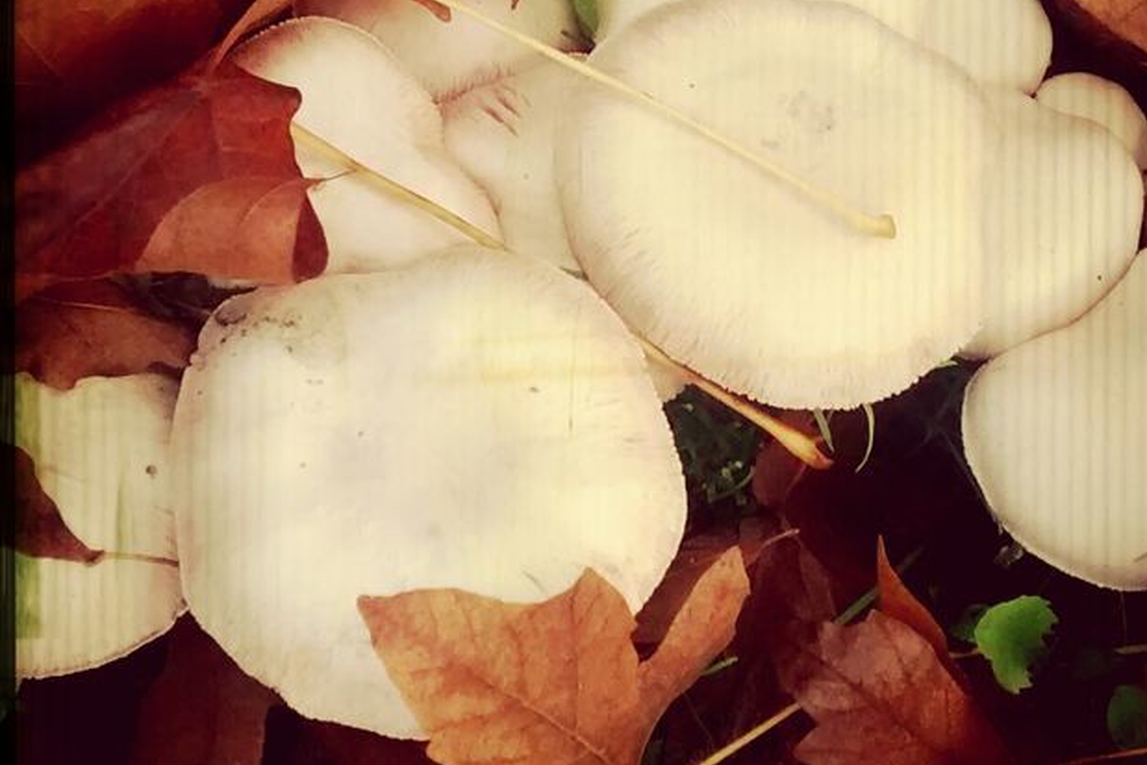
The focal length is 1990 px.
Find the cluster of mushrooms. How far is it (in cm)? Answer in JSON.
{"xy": [749, 175], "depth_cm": 33.3}
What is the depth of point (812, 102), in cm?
33.6
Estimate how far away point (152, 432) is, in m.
0.33
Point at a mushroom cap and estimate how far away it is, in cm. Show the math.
Pixel: (410, 464)
Edges: (184, 545), (643, 378)
Apparent size = √((643 − 184)² + (545 − 378)²) = 488 px
Physical size ≈ 7.9 cm
Distance from the camera = focal length × physical size ÷ apparent size = 1990 × 7.9 ÷ 488 = 32.2 cm
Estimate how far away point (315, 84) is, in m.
0.33
